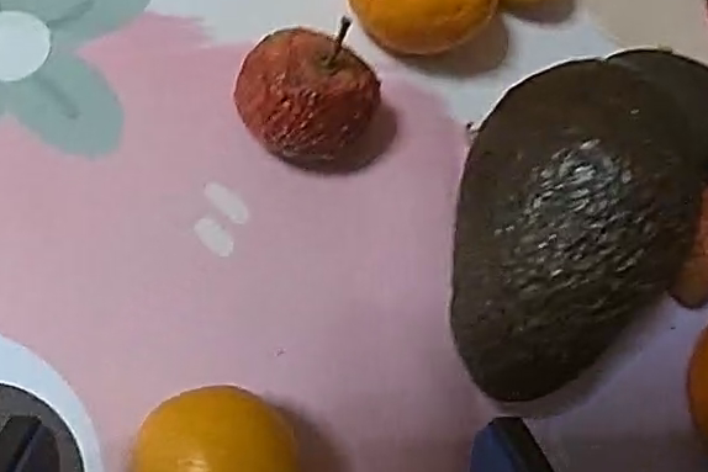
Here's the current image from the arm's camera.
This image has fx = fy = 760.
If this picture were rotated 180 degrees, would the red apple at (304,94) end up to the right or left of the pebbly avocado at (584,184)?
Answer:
right
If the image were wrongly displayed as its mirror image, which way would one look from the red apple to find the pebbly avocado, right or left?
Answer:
left
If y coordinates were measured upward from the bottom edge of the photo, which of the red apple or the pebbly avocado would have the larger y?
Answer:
the red apple
